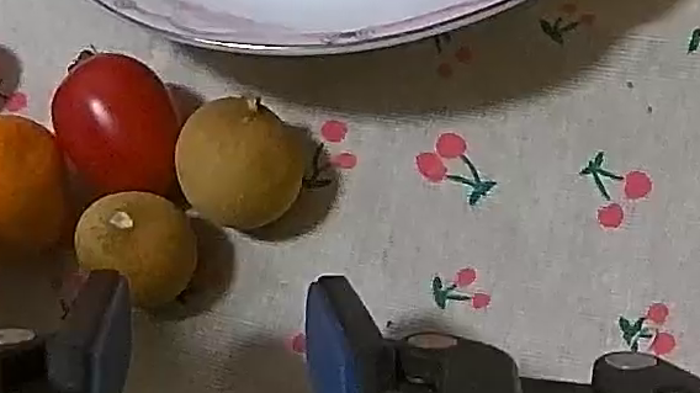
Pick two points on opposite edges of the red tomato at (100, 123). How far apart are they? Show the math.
True size ≈ 3.1 cm
Endpoints: (52, 123), (179, 123)
Apparent size = 179 - 52 = 127 px
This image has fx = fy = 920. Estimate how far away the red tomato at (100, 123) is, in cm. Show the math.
Distance from the camera = focal length × true size / apparent size = 920 × 3.1 / 127 = 22.5 cm
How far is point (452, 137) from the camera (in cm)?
20.7
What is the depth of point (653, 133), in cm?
19.0
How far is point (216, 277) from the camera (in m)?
0.209
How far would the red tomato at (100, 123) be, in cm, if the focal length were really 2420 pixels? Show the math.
Distance from the camera = focal length × true size / apparent size = 2420 × 3.1 / 127 = 59.1 cm
